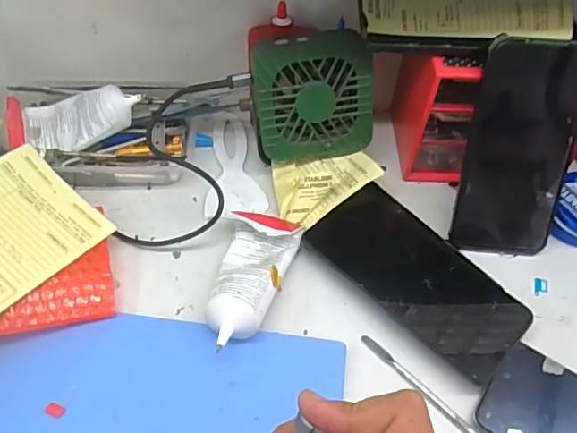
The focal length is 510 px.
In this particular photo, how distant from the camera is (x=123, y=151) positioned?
0.458 metres

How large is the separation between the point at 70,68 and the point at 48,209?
0.162 meters

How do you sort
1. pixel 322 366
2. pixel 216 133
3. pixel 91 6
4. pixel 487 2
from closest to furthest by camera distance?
pixel 322 366 → pixel 487 2 → pixel 91 6 → pixel 216 133

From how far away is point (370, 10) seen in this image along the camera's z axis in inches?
15.84

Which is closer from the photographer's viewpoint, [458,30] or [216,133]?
[458,30]

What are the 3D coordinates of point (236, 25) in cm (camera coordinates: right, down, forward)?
(-4.5, -16.6, 44.7)

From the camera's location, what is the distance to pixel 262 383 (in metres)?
0.345

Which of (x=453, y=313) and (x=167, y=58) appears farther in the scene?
(x=167, y=58)

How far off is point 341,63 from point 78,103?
236 millimetres

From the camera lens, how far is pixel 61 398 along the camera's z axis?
33.3 centimetres

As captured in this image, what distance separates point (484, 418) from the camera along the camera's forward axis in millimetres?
335

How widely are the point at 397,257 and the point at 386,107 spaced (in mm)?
194

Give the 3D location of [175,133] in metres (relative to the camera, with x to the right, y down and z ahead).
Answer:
(-0.102, -0.075, 0.465)

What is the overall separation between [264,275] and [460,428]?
165 mm

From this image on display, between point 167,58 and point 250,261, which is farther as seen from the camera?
point 167,58

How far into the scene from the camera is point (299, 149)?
44.4cm

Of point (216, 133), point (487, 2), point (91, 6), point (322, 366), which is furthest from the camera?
point (216, 133)

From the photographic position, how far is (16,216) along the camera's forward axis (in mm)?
383

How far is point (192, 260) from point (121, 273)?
56 mm

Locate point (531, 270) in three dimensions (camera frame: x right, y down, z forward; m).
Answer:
(0.197, 0.044, 0.415)

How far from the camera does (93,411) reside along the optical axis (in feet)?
1.077

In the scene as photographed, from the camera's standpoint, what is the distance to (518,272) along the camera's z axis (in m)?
0.414

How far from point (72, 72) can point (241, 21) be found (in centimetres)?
17.2
